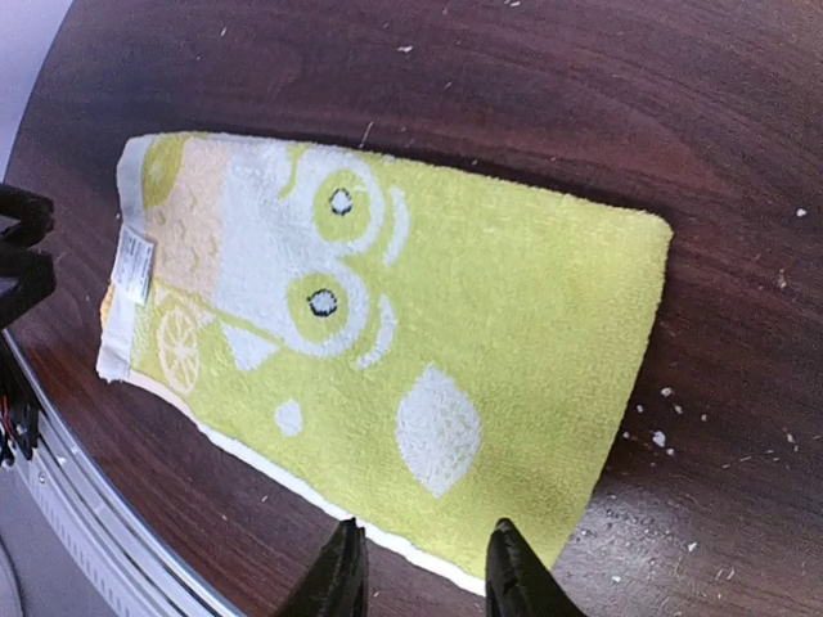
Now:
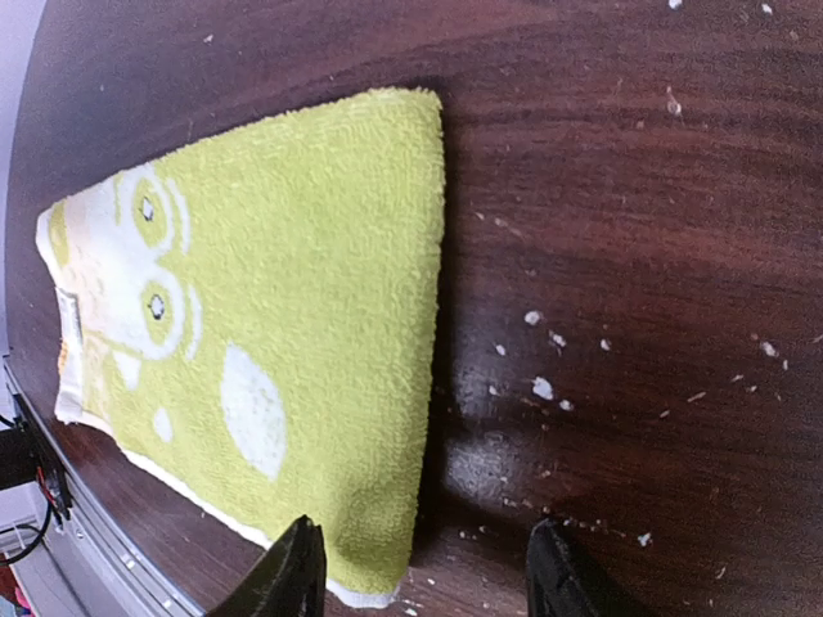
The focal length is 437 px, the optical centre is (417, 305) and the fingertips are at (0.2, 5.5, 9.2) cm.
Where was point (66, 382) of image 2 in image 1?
[110, 334]
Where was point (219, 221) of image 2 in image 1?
[451, 253]
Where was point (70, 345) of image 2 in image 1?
[118, 290]
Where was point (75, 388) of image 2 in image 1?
[121, 343]
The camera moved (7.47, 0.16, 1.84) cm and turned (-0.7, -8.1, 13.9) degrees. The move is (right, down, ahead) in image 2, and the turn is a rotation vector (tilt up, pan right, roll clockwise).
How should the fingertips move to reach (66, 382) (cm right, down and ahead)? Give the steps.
In image 1: (110, 334)
Lens distortion: too large to triangulate
Estimated depth ≈ 19.2 cm
Right of the camera ≈ -20.3 cm
Down from the camera ≈ 4.4 cm
From the fingertips = (right, down, depth) - fingertips = (-20.3, 4.4, 19.2) - (0.2, 5.5, 9.2) = (-20.5, -1.1, 10.0) cm
Would closing now pinch that exact spot? no
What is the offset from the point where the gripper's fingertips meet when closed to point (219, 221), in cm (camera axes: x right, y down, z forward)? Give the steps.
In image 1: (451, 253)
Lens distortion: large, but it has little effect on this depth
Without the rotation = (451, 253) rotated by (0.7, 8.1, -13.9) degrees = (499, 232)
Parallax in x = 499 - 219 = 280 px
Pixels from centre = 499 - 417 = 82 px
Depth = (focal length · move right - pixels from centre · move ahead) / parallax = (437 · 7.47 - 82 · 1.84) / 280 = (3264.39 - 150.88) / 280 = 3113.51 / 280 = 11.1 cm
Right of the camera ≈ -5.5 cm
Down from the camera ≈ -2.3 cm
From the fingertips = (right, down, depth) - fingertips = (-5.5, -2.3, 11.1) - (0.2, 5.5, 9.2) = (-5.7, -7.8, 1.9) cm
Would closing now pinch that exact spot? no
